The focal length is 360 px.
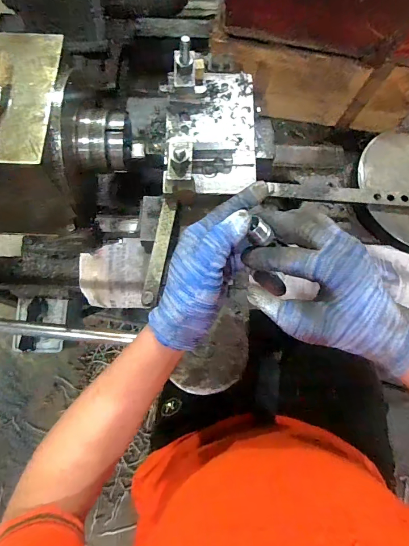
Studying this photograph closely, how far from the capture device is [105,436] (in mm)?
307

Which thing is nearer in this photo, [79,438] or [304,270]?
[304,270]

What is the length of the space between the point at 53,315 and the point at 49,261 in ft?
0.324

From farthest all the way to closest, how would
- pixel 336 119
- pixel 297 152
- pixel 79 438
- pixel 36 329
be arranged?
pixel 336 119 > pixel 297 152 > pixel 36 329 > pixel 79 438

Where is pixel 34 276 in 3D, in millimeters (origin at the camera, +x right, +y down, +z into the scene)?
(-302, 4, 614)

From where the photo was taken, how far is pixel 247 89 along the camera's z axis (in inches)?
17.93

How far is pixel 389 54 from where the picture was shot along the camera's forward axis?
0.504m

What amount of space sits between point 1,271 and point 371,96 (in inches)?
26.72

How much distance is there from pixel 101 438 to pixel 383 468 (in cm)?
44.3

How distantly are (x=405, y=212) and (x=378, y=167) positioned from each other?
7.3 centimetres

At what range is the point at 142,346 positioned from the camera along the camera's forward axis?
308 mm

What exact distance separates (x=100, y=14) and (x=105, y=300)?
44.9cm

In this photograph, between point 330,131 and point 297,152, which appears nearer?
point 297,152

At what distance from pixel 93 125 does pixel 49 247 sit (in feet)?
0.925

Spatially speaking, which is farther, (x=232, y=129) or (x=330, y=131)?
(x=330, y=131)

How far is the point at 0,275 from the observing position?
575 mm

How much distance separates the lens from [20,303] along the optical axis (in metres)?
0.629

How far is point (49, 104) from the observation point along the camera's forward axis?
326mm

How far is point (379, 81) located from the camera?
0.548 meters

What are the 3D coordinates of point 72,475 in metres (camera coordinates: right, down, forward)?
(-0.108, 0.162, 0.297)

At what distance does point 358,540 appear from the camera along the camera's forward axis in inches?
9.56

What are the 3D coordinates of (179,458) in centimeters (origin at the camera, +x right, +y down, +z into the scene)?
(-3.6, 24.5, 49.7)

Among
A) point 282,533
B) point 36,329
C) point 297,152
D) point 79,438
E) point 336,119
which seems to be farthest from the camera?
point 336,119
